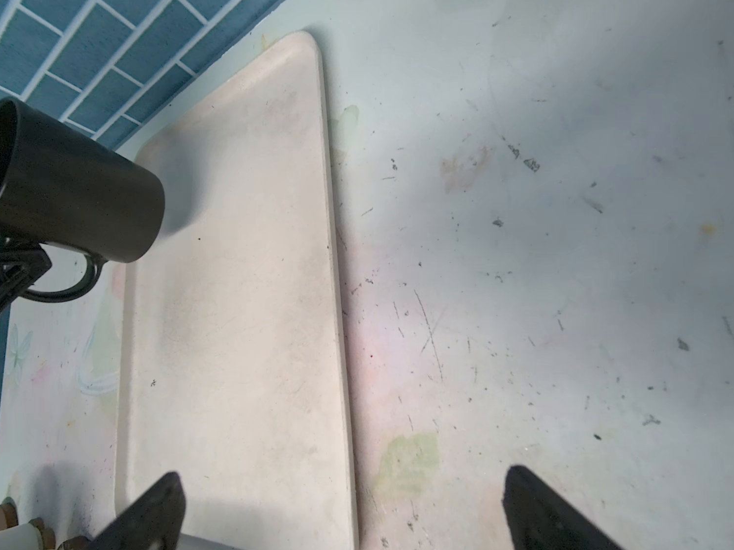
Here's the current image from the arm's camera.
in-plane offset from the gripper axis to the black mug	19 cm to the left / 5 cm up.
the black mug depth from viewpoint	22 cm.
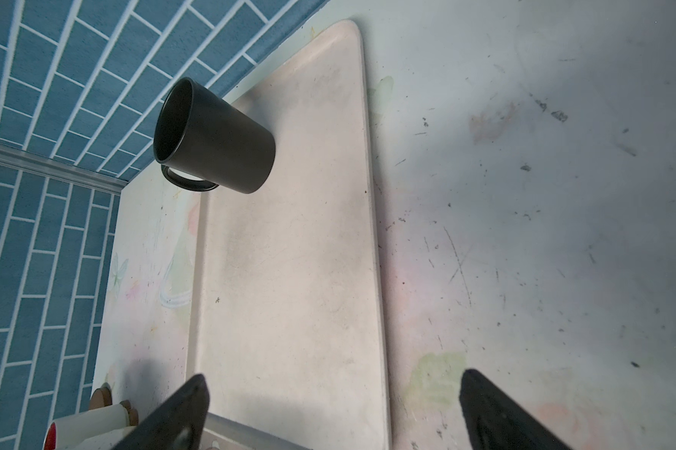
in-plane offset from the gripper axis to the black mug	11 cm to the left / 6 cm up.
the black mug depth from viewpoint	24 cm.
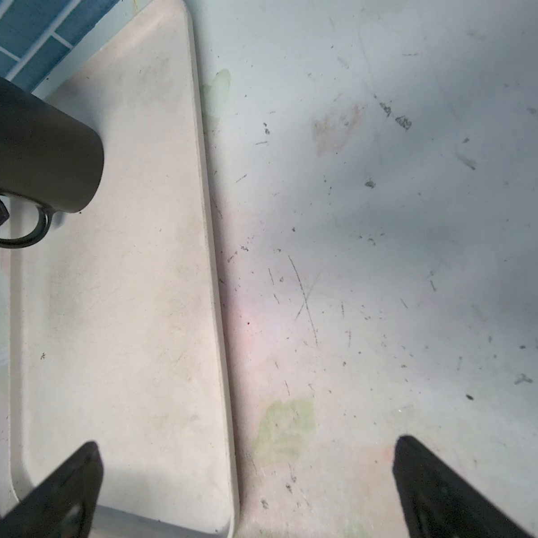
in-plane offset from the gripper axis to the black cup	17 cm to the left / 7 cm up.
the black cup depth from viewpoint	22 cm.
